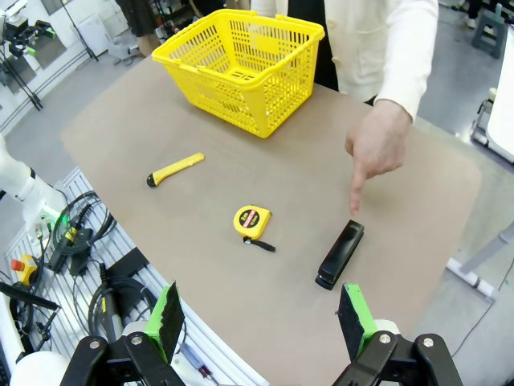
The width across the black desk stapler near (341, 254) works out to 0.035m.
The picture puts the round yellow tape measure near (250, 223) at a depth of 0.526m.
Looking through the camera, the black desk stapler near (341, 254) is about 0.442m away.
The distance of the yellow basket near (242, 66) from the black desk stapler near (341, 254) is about 0.620m.
